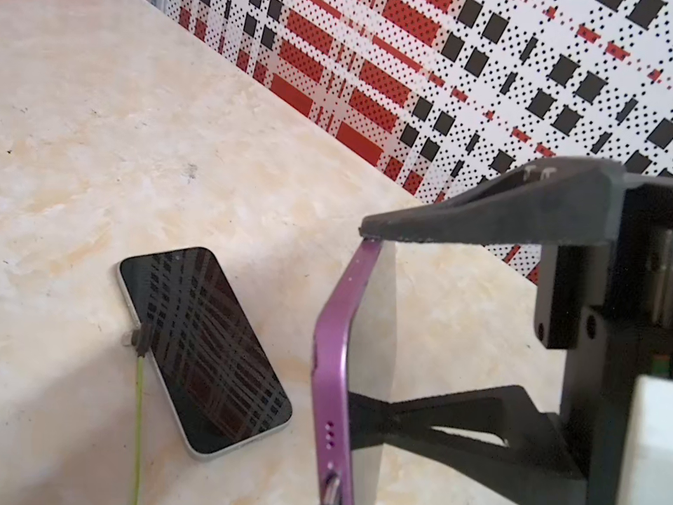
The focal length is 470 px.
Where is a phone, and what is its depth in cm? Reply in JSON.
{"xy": [221, 383], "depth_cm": 30.0}
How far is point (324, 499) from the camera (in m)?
0.104
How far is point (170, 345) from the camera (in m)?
0.303
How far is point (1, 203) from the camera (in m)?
0.334
